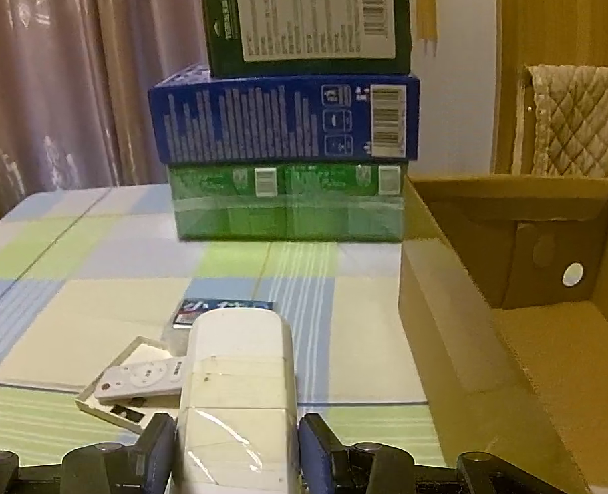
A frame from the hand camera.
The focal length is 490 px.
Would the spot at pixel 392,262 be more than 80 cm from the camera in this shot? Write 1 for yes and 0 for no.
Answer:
0
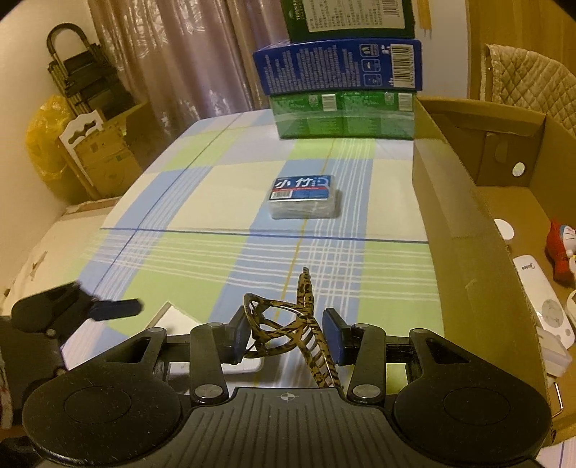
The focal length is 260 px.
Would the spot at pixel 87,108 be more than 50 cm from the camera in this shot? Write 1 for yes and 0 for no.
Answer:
1
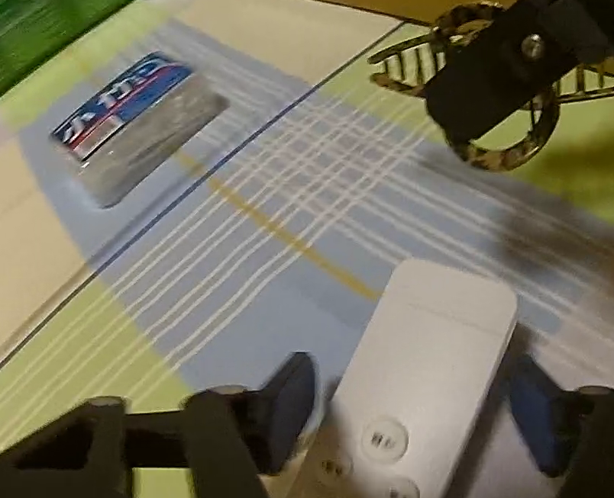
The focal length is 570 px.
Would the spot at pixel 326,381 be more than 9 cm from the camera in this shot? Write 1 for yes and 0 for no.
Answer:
1
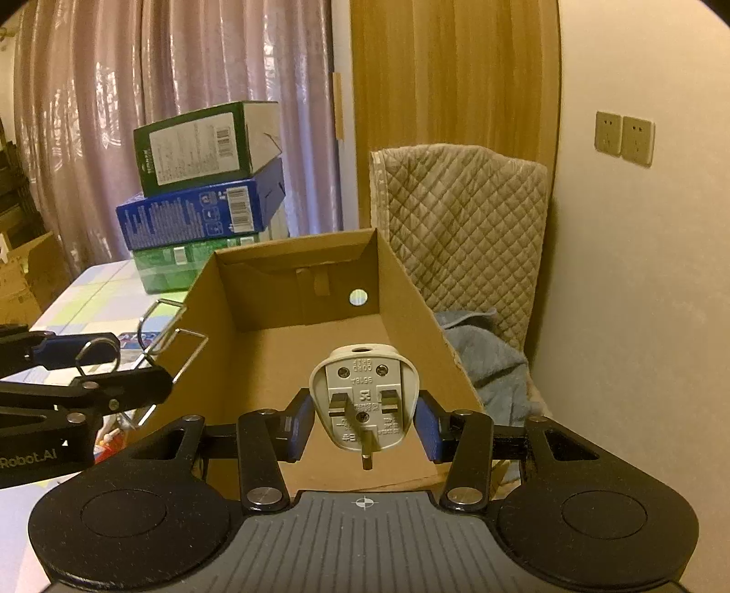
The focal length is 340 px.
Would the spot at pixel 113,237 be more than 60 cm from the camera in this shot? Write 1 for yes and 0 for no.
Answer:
1
